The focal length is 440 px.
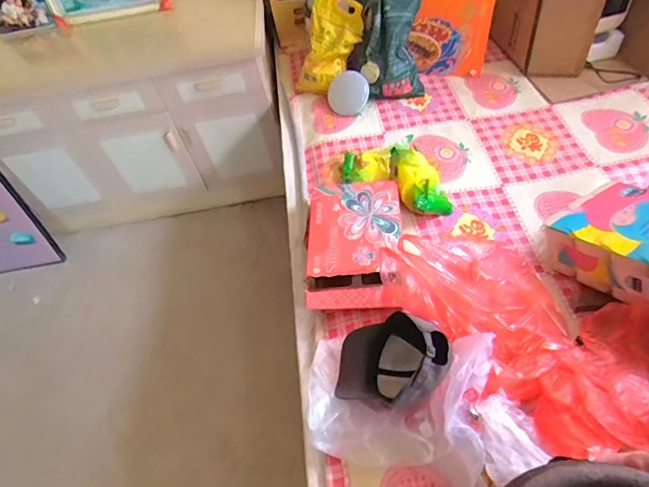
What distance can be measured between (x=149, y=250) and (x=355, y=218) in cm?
118.4

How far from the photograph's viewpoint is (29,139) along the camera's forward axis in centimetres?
173.0

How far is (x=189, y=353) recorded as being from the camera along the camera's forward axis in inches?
68.96

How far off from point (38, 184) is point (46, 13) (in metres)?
0.668

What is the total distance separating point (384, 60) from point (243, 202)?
906 millimetres

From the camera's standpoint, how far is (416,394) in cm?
78.5

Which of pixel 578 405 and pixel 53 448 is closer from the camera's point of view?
pixel 578 405

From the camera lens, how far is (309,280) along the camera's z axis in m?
1.054

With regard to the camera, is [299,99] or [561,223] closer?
[561,223]

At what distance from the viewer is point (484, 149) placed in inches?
53.50

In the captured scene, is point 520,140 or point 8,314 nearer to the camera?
point 520,140

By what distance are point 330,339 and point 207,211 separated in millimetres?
1219

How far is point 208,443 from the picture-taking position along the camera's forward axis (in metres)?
1.483

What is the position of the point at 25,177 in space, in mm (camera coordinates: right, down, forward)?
(-1194, -263, 1853)

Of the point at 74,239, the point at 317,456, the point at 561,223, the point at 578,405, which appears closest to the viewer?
the point at 578,405

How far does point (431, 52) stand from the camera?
1591 mm

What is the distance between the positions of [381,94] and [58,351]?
61.16 inches

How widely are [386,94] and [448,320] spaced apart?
956 mm

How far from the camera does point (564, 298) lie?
3.290 ft

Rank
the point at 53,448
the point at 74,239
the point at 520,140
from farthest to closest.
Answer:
the point at 74,239, the point at 53,448, the point at 520,140

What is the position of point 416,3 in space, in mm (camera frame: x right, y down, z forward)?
(313, -807, 1468)

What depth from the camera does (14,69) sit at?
6.296ft

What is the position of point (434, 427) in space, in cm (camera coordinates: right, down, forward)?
(20.6, 34.3, 81.1)
